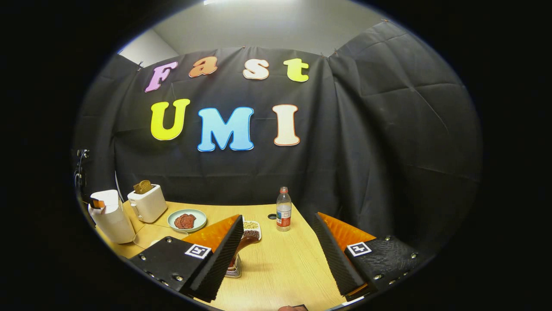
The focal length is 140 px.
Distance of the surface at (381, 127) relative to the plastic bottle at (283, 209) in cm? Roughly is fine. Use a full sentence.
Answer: The real-world distance between the plastic bottle at (283, 209) and the surface at (381, 127) is approximately 62 cm.
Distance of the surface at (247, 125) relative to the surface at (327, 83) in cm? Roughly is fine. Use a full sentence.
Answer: The real-world distance between the surface at (327, 83) and the surface at (247, 125) is approximately 71 cm.
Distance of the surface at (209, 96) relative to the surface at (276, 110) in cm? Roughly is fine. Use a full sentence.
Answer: The real-world distance between the surface at (276, 110) and the surface at (209, 96) is approximately 47 cm.
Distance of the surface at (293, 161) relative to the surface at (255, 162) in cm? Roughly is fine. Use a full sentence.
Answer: The real-world distance between the surface at (255, 162) and the surface at (293, 161) is approximately 24 cm.
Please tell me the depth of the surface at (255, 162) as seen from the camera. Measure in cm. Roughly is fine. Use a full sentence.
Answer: Along the camera's viewing axis, the surface at (255, 162) is 85 cm out.
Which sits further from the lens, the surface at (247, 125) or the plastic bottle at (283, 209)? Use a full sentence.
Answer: Looking at the plastic bottle at (283, 209) and the surface at (247, 125), the one further back is the surface at (247, 125).
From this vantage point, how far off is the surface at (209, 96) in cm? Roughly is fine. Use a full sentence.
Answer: The surface at (209, 96) sits 77 cm from the camera.
